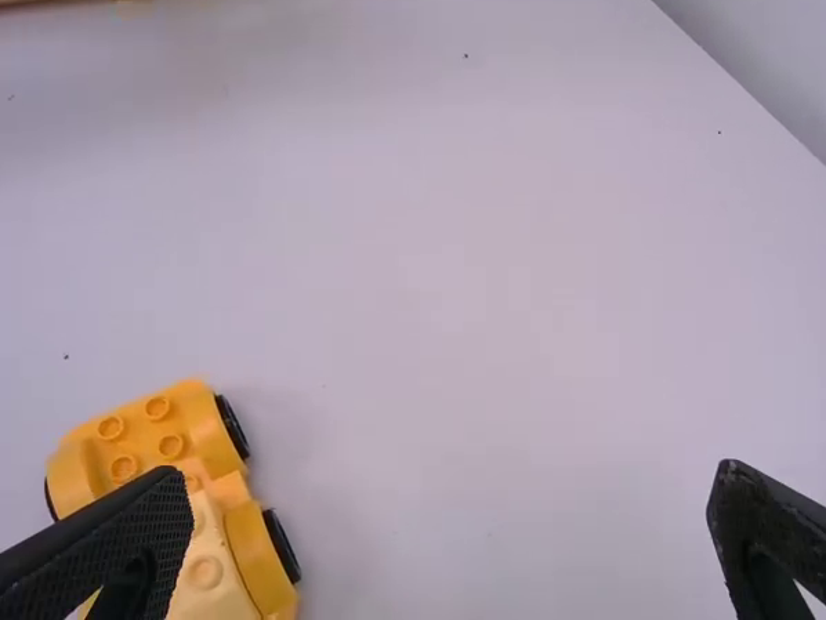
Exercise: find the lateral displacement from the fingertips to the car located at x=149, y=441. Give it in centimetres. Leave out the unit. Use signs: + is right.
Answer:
-10.6
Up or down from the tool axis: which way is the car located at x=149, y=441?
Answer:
down
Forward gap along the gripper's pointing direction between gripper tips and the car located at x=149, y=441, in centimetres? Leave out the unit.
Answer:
7.9
